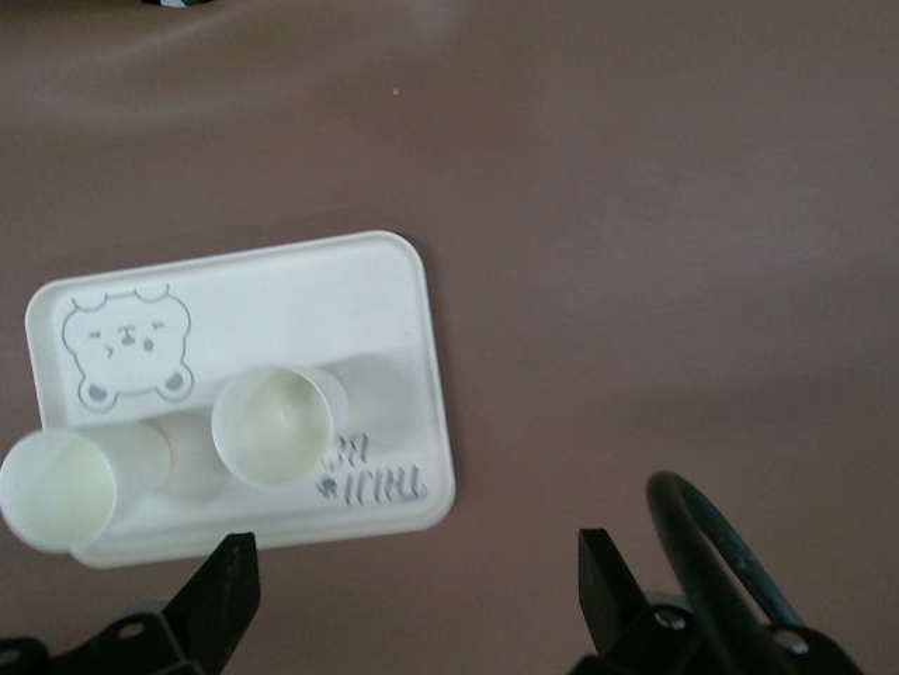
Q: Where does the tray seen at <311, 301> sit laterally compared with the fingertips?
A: Left: 9.4 cm.
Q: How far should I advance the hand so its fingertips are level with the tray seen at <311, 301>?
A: 25.5 cm.
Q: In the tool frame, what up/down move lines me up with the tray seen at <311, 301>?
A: Up: 5.9 cm.
